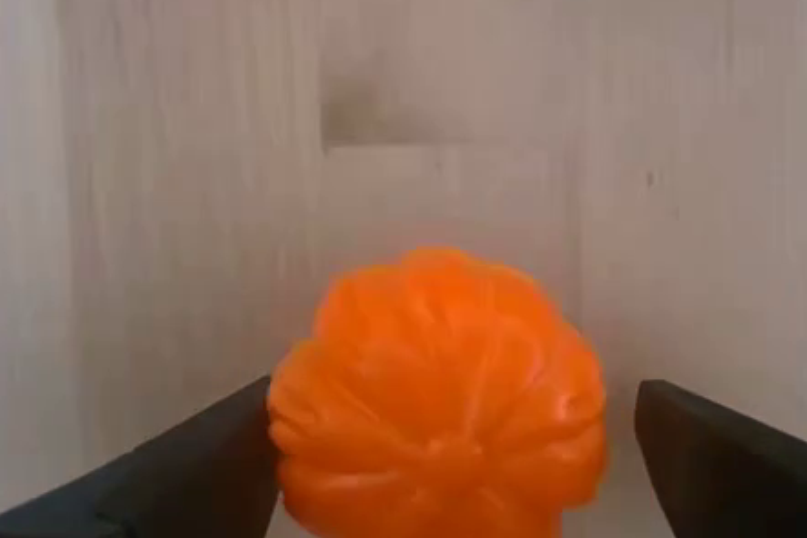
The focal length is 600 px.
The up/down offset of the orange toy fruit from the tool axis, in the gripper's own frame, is 1.7 centimeters up.
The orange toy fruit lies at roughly 8.1 centimeters from the camera.
